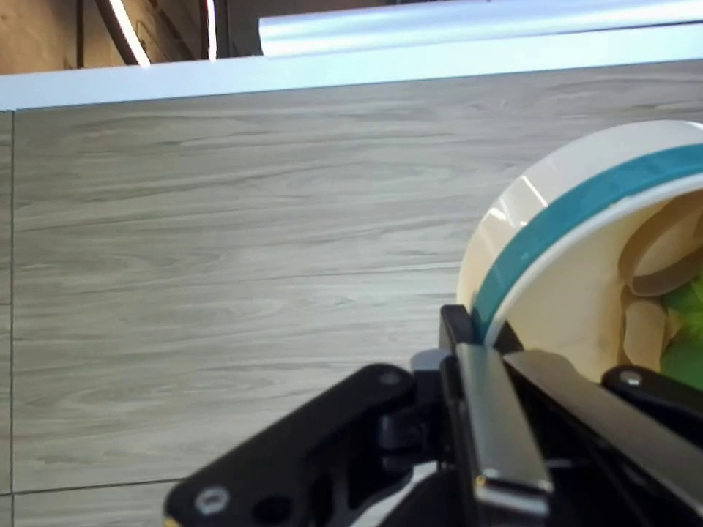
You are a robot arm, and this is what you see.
Query: Work out which of the surface at (164, 380) and the surface at (551, 241) is closer to the camera.
a: the surface at (551, 241) b: the surface at (164, 380)
Result: a: the surface at (551, 241)
Query: Say which is more distant from the camera: the surface at (448, 399) or the surface at (295, 210).
a: the surface at (295, 210) b: the surface at (448, 399)
Result: a: the surface at (295, 210)
Query: Find the distance between the surface at (85, 426) and the camera.
a: 2.91 metres b: 0.65 metres c: 1.37 metres d: 6.19 metres
Result: c: 1.37 metres
Query: Depth estimate for the surface at (577, 63), please.
a: 13.74 metres b: 6.57 metres c: 3.15 metres d: 1.51 metres
Result: d: 1.51 metres
Query: please estimate depth for the surface at (609, 76)
a: 2.99 metres b: 1.50 metres c: 5.93 metres
Result: b: 1.50 metres
